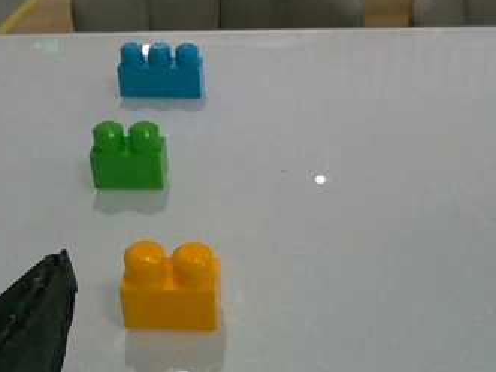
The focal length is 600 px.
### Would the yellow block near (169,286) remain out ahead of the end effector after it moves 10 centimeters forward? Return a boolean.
True

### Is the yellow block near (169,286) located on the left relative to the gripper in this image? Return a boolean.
True

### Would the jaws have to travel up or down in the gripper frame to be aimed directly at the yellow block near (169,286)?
Down

